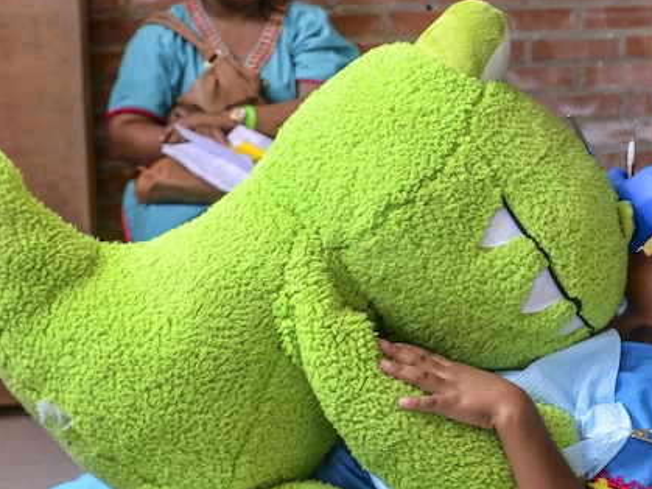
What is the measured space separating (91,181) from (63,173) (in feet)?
0.25

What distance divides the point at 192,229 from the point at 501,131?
312 mm

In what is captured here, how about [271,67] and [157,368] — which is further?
[271,67]

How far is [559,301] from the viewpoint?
113cm

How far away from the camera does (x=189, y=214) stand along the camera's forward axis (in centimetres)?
272

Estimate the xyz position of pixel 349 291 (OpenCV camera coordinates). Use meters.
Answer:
(0.02, 0.04, 1.10)

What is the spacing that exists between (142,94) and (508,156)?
74.4 inches

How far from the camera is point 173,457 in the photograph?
113cm

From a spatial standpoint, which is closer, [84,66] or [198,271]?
[198,271]

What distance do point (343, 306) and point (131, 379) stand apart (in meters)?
0.21

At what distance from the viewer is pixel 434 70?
1096 millimetres

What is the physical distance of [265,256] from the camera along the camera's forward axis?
1.09 metres

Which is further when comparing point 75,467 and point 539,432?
point 75,467

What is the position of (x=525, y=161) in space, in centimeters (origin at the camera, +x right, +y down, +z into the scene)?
(19, -8, 110)

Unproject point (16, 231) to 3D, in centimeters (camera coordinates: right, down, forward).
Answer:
(-28, -1, 109)

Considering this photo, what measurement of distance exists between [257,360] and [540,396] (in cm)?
28

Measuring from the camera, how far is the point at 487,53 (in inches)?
44.4

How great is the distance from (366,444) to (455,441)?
0.27 ft

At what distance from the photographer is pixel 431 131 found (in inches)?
42.1

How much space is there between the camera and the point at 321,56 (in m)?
2.86

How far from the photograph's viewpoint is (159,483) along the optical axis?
45.6 inches
